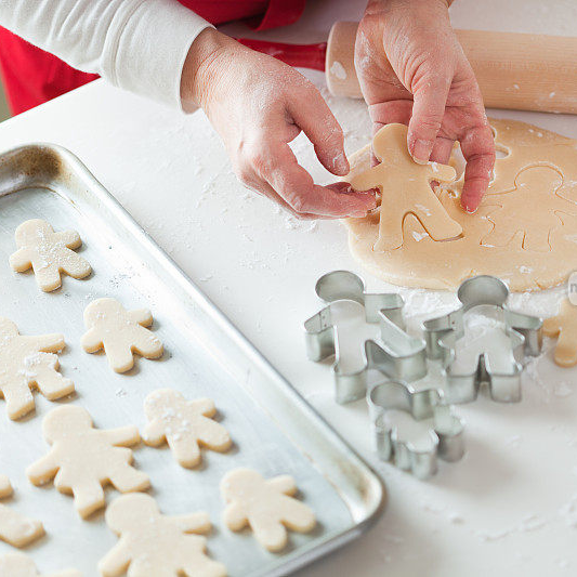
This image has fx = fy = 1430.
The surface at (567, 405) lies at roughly 0.966m from the camera.
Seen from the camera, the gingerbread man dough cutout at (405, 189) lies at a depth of 1.105m.
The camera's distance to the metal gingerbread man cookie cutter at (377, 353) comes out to 0.990m.
